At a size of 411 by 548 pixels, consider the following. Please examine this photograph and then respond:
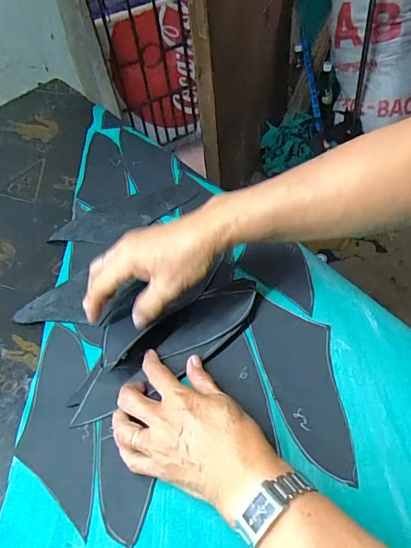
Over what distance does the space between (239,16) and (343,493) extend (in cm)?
168.6

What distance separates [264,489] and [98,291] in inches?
8.16

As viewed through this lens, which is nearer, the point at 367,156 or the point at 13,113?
the point at 367,156

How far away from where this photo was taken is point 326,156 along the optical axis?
0.34 m

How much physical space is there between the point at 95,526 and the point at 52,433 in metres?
0.09

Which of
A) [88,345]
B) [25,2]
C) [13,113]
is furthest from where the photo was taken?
[25,2]

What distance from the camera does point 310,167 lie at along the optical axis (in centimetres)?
34.4

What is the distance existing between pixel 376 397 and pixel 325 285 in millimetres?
127

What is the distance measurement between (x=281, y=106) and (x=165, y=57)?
1.885 ft

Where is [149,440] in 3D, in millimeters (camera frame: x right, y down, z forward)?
(-45, 134, 330)

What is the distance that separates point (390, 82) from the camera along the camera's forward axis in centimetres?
144.1

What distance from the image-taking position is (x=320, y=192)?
1.093 feet

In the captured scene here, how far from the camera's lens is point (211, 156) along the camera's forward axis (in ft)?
4.18

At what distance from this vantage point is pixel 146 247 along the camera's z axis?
348 millimetres

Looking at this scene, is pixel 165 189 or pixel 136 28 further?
pixel 136 28

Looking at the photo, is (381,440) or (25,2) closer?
(381,440)

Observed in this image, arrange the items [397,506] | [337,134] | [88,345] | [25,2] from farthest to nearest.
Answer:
1. [337,134]
2. [25,2]
3. [88,345]
4. [397,506]

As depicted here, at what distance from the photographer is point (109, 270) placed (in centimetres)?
35.7

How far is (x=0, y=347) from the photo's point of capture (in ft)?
1.48

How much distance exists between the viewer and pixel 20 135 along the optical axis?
680 millimetres

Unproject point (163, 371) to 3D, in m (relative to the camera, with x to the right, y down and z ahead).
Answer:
(-0.037, 0.087, 0.366)

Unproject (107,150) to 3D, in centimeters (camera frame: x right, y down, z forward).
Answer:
(-14.3, -18.1, 59.8)

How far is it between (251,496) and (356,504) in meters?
0.11
